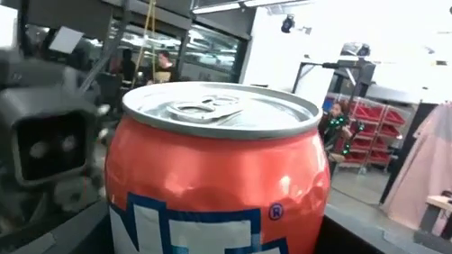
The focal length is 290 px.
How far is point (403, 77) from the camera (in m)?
4.539
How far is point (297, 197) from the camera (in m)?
0.064
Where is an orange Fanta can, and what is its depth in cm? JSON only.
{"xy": [214, 207], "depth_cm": 6.0}
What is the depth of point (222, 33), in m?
5.099
